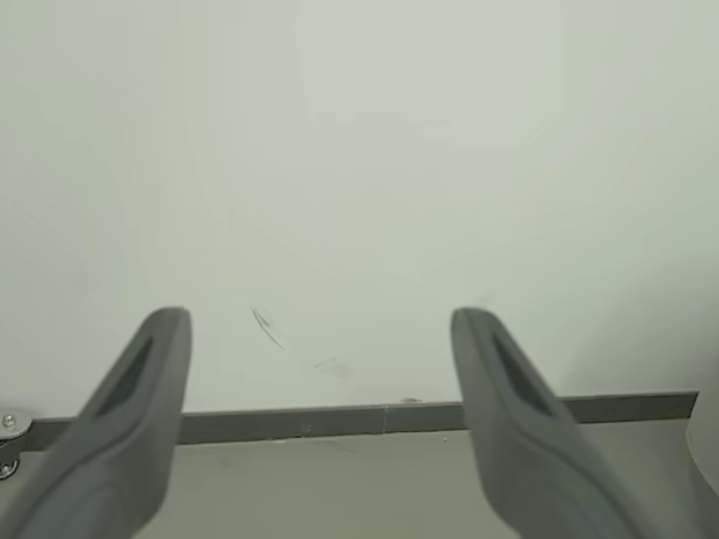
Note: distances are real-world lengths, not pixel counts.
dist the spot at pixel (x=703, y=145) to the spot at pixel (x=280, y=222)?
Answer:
0.51 m
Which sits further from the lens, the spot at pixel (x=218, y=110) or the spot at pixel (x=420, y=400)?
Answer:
The spot at pixel (x=420, y=400)
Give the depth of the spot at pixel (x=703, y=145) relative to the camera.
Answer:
0.78 m
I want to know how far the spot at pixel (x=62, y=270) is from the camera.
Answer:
0.74 m
